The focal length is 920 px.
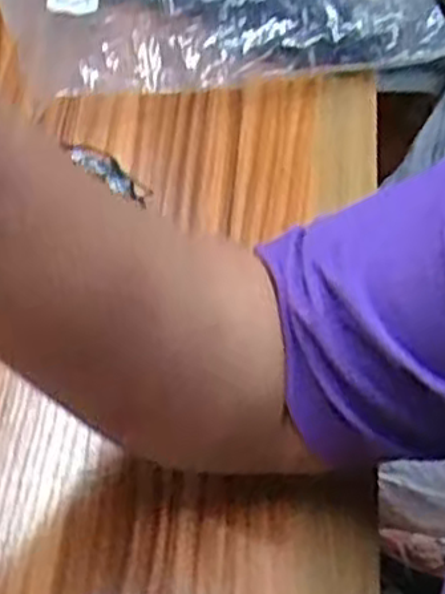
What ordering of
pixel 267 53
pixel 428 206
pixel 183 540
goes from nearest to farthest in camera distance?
pixel 428 206
pixel 183 540
pixel 267 53

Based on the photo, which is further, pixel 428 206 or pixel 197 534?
pixel 197 534

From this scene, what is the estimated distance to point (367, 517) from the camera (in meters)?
0.398

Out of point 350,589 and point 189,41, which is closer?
point 350,589

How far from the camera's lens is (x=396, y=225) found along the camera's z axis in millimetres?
320

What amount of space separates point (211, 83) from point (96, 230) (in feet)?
0.927

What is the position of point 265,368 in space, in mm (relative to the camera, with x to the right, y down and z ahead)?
(15, 25, 323)

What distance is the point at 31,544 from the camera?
37.2 cm

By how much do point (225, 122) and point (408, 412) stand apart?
0.799 feet

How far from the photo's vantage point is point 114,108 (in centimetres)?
49.3

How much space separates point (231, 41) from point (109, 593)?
11.89 inches

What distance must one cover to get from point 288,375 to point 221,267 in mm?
47

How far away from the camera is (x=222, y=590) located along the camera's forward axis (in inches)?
14.70

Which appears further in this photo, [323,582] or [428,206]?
[323,582]

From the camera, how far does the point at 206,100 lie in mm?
514

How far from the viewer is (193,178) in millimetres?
491

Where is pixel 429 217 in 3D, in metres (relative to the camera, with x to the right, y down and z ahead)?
(0.069, -0.027, 0.311)

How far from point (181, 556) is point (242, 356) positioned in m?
0.111

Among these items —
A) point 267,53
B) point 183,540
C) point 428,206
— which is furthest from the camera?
point 267,53

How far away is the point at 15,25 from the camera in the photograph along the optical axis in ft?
1.687

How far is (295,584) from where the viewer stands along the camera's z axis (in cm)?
37.9

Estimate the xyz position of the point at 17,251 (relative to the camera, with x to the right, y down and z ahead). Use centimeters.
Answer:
(-4.9, -1.1, 21.6)

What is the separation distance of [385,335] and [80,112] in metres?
0.244
